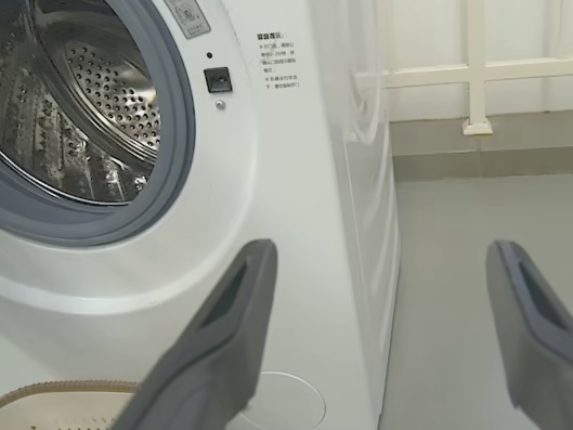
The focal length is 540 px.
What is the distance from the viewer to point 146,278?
58.5cm

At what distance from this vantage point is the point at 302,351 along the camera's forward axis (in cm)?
55.3

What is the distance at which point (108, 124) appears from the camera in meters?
0.73

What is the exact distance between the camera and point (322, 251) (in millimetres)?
487

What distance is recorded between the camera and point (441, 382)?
0.68 metres

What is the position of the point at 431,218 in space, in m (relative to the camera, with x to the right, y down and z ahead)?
(0.290, 0.010, 1.041)

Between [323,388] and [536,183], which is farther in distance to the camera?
[536,183]

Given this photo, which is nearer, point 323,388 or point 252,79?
point 252,79

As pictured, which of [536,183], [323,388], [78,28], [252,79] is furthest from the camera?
[536,183]

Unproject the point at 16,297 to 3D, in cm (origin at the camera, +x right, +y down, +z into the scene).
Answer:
(-28.8, 8.8, 62.7)

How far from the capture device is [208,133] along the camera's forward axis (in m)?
0.48

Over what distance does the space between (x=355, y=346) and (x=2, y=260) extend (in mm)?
391

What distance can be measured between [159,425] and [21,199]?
58.7 cm

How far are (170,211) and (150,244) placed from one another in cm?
4.9

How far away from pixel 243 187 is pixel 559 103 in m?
0.99

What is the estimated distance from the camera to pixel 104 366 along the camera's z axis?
64.2cm

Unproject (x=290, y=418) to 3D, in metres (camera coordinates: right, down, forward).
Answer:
(0.007, 0.223, 0.608)

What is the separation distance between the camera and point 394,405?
2.173 ft

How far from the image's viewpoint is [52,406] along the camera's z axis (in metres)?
0.65

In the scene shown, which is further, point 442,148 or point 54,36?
point 442,148

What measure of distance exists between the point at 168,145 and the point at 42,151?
0.24m

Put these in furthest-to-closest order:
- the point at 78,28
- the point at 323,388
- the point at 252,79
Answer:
the point at 78,28 > the point at 323,388 > the point at 252,79

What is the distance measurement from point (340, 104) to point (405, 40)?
0.75m
